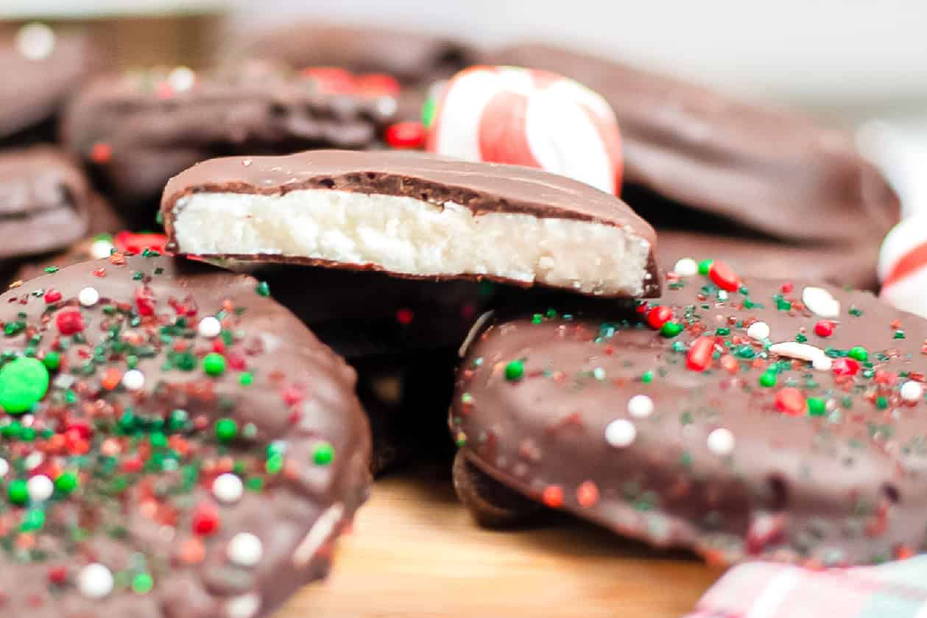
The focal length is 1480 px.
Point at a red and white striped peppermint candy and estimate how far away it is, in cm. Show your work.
Location: (529, 124)
Edge pixels: (438, 103), (621, 146)
Size in the image = √((621 − 438)² + (146 − 103)²) = 188 px
Actual size ≈ 2.4 cm
Distance from the camera = focal length × actual size ÷ size in the image = 1480 × 2.4 ÷ 188 = 18.9 cm
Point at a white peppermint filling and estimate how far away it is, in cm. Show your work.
Location: (417, 238)
Edge pixels: (177, 213), (649, 262)
Size in the image = √((649 − 177)² + (262 − 213)²) = 475 px
Actual size ≈ 5.0 cm
Distance from the camera = focal length × actual size ÷ size in the image = 1480 × 5.0 ÷ 475 = 15.6 cm
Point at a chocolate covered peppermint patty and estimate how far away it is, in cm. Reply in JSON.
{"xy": [735, 420], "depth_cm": 14.4}
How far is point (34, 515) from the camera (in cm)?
13.9
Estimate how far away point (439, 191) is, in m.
0.153
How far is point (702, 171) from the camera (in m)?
0.203
